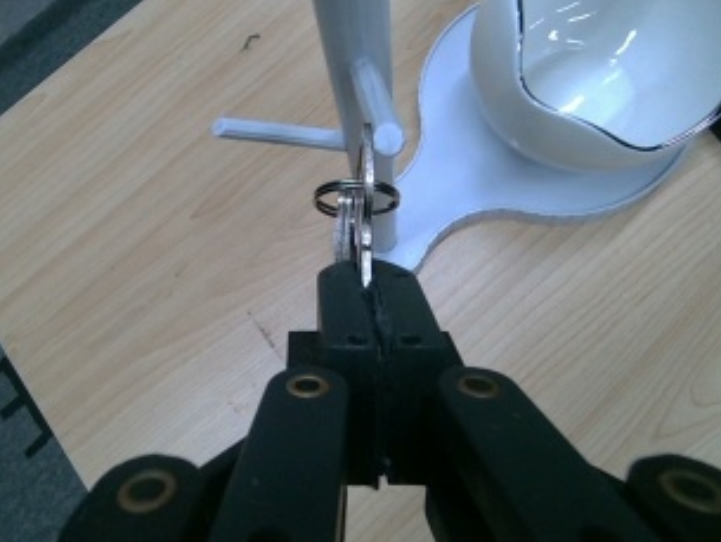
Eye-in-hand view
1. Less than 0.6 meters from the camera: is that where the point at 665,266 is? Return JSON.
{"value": true}
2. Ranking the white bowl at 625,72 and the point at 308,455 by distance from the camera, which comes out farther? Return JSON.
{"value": "white bowl at 625,72"}
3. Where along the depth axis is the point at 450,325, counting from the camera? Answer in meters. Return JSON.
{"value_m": 0.319}
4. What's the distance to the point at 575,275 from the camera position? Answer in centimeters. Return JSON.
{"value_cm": 32.1}
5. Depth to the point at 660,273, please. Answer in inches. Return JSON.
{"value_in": 12.5}
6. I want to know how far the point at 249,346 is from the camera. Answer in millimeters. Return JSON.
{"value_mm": 323}
